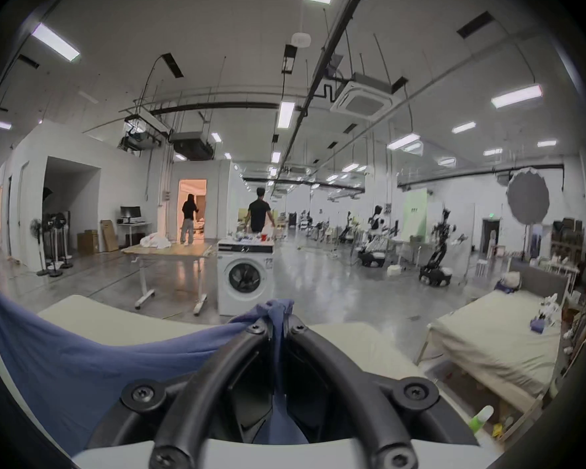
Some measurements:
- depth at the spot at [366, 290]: 115.9 in
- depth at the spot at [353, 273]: 155.1 in
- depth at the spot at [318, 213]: 310.9 in
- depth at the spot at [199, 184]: 253.8 in
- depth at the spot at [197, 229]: 256.7 in
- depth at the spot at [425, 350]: 44.9 in
